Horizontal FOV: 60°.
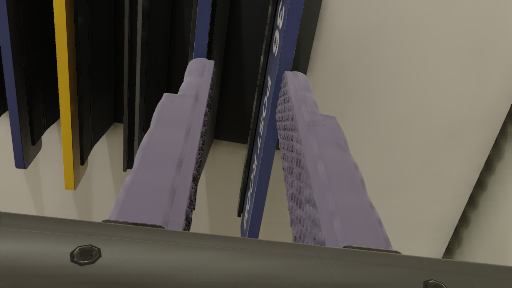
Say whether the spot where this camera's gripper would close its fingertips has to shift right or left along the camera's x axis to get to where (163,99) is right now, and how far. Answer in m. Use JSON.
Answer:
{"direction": "left", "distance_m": 0.027}

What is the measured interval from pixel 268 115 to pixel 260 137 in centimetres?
2.8

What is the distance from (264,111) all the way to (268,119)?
0.065 feet

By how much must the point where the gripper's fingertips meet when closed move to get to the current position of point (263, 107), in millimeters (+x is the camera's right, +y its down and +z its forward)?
(9, 1, 89)

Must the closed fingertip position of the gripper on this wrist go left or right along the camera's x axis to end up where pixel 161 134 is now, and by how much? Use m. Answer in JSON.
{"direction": "left", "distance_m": 0.023}

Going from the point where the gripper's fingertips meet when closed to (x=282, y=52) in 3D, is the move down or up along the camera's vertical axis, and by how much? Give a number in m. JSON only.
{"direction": "up", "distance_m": 0.026}

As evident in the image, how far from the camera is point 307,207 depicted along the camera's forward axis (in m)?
0.120

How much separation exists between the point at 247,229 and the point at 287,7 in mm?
155

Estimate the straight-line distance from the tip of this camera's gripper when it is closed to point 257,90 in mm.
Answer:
98

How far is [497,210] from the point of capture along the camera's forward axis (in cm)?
44.6

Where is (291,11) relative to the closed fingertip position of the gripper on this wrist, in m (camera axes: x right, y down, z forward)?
(0.024, -0.046, 0.033)

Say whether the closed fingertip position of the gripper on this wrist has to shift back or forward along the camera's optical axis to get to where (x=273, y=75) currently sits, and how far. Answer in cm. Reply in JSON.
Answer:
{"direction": "forward", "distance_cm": 6.0}

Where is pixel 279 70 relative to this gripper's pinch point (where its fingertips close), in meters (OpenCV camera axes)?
(0.018, -0.017, 0.049)

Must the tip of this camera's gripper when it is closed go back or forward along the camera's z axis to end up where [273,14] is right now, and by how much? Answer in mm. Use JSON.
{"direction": "forward", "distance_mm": 72}

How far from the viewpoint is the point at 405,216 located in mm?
493

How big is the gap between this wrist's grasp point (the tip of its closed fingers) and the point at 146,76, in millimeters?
174

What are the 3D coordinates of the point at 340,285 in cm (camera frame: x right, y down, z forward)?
(1.4, 2.3, 7.3)

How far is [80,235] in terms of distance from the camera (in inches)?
2.92

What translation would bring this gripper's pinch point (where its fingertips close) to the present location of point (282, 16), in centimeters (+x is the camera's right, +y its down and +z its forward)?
(2.0, -4.8, 4.9)

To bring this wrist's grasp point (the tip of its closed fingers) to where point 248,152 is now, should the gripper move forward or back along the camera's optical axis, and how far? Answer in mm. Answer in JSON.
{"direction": "forward", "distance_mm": 118}
